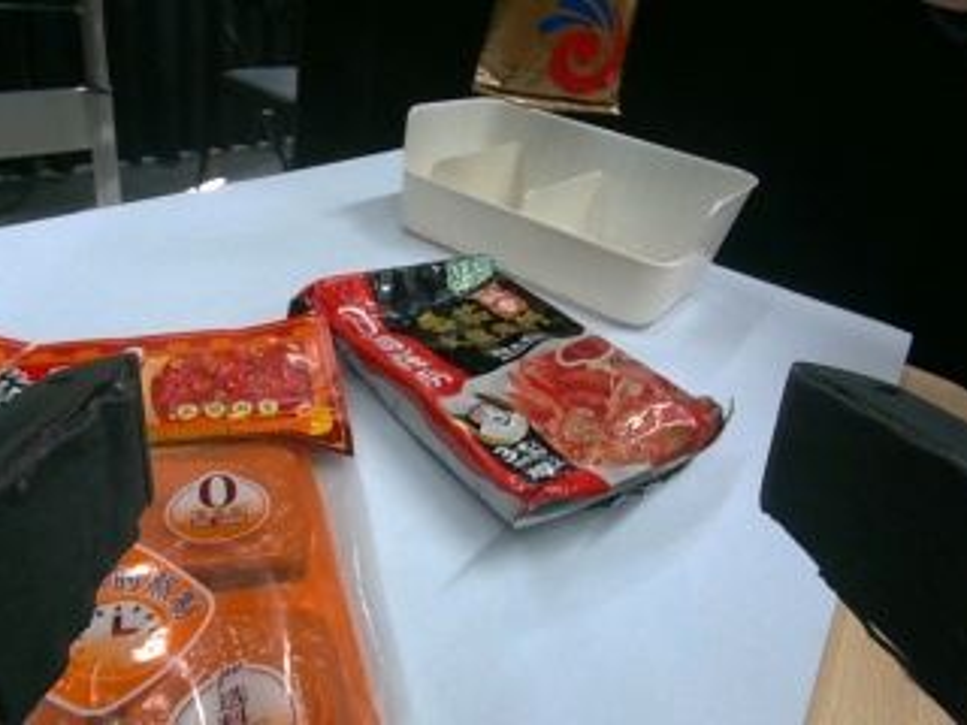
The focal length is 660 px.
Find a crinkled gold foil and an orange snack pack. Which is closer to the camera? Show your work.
Crinkled gold foil: at (554, 52), depth ≈ 41.9 cm
Orange snack pack: at (237, 385), depth ≈ 30.3 cm
Comparison: 30.3 < 41.9
Closer: orange snack pack
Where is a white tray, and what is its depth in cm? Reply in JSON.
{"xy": [596, 212], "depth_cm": 54.3}
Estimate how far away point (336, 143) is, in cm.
162.7
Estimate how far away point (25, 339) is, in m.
0.332
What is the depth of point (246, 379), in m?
0.307
